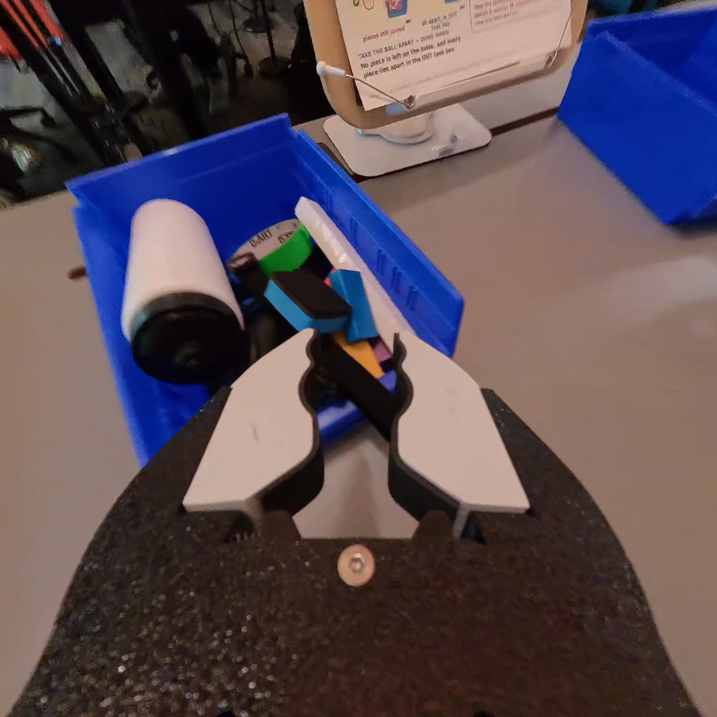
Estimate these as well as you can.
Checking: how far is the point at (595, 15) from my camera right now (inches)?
Its depth is about 95.0 in.
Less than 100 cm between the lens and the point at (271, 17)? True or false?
False
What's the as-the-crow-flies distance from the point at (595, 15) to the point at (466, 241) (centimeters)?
Roughly 376.1 cm in a straight line.
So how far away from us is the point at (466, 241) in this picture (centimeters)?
Roughly 36.3 cm from the viewpoint.
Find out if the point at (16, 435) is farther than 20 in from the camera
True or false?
False
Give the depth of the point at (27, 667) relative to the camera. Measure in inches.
7.8 in from the camera.
